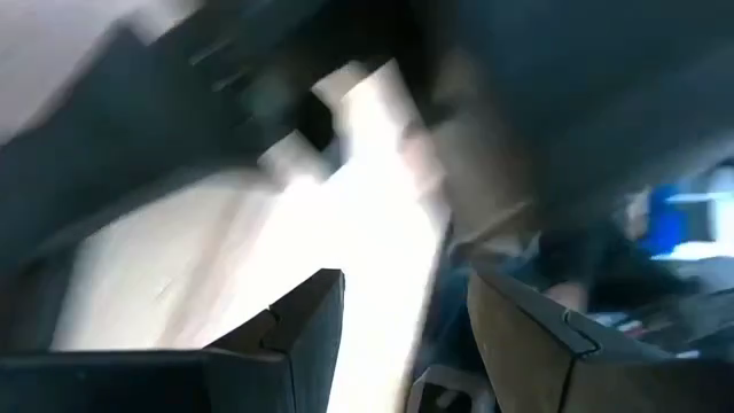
Roughly how far is the spot at pixel (24, 164) from the spot at pixel (381, 367) in the actual scene? I need it in cm. No need to be exact. Answer in JSON.

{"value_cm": 20}

Please compare the spot at pixel (24, 164) and the spot at pixel (258, 230) and say which is nearer to the camera. Answer in JSON.

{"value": "spot at pixel (24, 164)"}

Does the spot at pixel (506, 341) fall at a range of less than 3.9 centimeters from the camera? Answer in JSON.

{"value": false}

